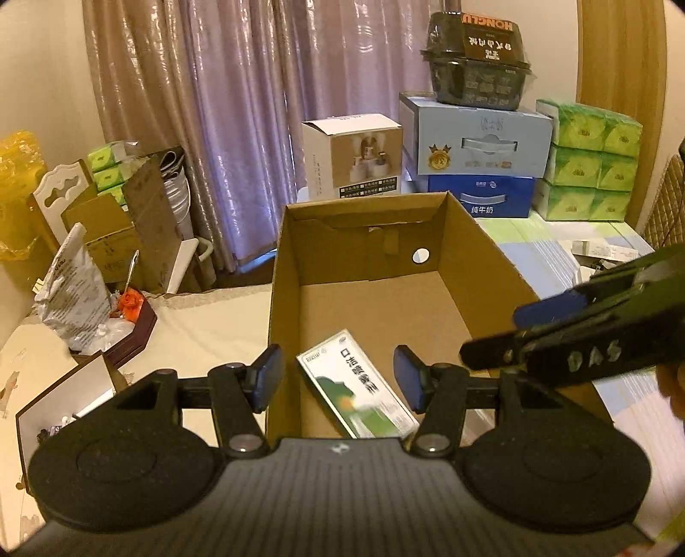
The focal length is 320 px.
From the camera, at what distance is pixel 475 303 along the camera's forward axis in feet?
1.139

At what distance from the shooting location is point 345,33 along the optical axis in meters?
1.139

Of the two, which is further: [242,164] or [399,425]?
[242,164]

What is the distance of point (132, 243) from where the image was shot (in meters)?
0.838

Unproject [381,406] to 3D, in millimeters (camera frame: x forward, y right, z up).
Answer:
(268, 37, -120)

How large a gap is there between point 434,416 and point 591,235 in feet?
2.256

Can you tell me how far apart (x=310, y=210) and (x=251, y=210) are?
1357mm

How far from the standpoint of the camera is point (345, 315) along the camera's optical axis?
0.407m

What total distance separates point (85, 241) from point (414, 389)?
3.543ft

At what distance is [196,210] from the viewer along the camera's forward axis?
1511 millimetres

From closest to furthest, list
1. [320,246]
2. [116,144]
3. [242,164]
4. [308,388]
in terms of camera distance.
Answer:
[308,388] < [320,246] < [116,144] < [242,164]

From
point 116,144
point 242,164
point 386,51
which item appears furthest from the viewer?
point 242,164

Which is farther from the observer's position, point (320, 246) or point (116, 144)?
point (116, 144)

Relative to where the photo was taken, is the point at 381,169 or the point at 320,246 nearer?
the point at 320,246

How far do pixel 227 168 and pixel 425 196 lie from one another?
134.7 centimetres

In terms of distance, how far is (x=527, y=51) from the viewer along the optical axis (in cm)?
71.7

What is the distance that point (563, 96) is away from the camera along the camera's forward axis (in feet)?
2.092

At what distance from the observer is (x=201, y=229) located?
5.174 feet

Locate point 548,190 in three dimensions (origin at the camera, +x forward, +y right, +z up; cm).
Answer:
(53.1, 42.3, 16.8)

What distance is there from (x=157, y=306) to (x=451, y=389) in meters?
0.971

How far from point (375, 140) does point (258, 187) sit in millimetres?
1225

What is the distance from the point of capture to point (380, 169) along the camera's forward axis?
510 millimetres

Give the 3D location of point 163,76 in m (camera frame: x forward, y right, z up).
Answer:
(1.113, -0.823, 0.916)
